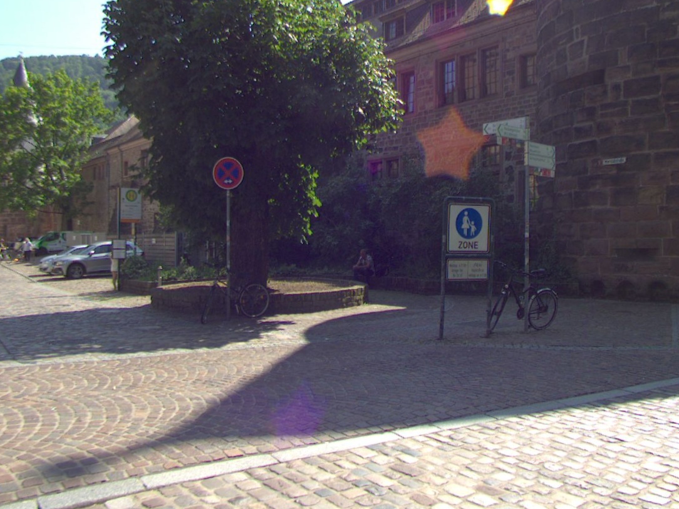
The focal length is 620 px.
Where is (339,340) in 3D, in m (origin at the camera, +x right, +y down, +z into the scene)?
(-0.01, 1.26, 9.44)

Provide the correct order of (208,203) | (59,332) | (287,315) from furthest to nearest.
(208,203) > (287,315) > (59,332)

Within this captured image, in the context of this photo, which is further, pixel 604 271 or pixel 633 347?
pixel 604 271

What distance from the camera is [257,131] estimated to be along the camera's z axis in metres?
12.1

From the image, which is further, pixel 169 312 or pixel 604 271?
pixel 604 271

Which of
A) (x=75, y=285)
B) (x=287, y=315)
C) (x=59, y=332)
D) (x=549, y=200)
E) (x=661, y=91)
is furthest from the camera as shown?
(x=75, y=285)

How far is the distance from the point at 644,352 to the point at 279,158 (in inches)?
315

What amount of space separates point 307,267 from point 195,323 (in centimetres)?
992

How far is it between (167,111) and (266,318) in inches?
219

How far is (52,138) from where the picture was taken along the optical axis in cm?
5605

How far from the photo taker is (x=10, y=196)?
5212cm

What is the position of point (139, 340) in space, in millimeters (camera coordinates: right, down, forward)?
(-2926, 1206, 9029)

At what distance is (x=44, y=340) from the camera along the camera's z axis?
9.10 metres

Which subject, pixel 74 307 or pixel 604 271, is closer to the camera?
pixel 74 307

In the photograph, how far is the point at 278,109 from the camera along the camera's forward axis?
1272 centimetres

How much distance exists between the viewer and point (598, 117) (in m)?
16.2

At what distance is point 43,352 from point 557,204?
46.4ft

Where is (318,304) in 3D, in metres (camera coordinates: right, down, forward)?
(-0.47, 1.05, 13.51)

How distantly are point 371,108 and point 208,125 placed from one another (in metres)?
3.24

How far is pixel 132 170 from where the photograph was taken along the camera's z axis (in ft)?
49.0

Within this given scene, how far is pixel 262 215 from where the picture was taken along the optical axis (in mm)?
14916

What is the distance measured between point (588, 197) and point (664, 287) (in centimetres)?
282

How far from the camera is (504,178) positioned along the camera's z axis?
22225 millimetres
